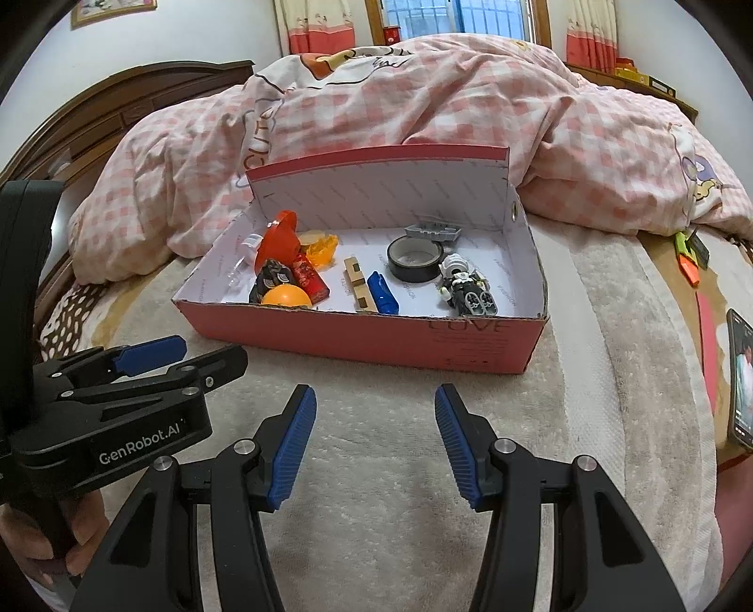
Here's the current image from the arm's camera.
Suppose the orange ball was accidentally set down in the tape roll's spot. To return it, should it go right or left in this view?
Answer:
Left.
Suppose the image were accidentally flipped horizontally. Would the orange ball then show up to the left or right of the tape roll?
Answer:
Right.
